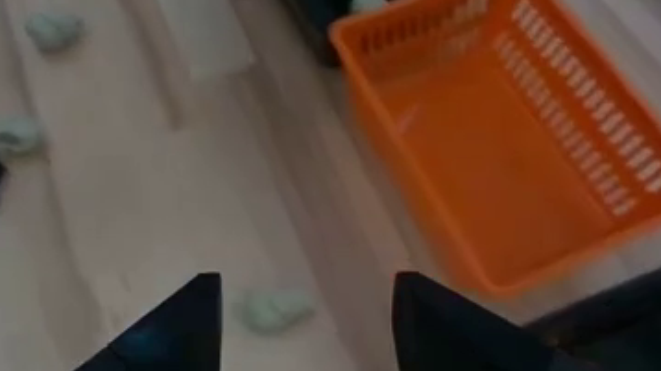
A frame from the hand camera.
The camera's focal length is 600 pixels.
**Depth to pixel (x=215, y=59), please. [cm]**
35.7 centimetres

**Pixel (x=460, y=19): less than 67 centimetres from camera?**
Yes

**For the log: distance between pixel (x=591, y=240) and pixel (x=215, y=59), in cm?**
22.8 centimetres

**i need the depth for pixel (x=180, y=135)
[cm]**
33.4 centimetres

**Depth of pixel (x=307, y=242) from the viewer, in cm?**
31.3 centimetres

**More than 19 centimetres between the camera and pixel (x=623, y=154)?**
Yes

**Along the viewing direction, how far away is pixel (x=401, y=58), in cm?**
34.4 centimetres

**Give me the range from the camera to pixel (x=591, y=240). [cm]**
32.3 centimetres

